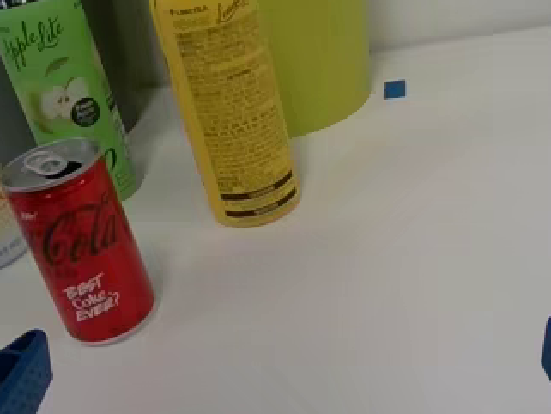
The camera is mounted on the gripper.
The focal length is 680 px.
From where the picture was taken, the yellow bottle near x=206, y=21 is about 38.2 centimetres away.
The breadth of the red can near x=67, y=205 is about 4.9 centimetres.
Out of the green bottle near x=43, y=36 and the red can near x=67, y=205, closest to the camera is the red can.
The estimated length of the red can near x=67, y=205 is 11.0 centimetres.
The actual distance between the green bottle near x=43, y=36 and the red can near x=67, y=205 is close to 16.5 centimetres.
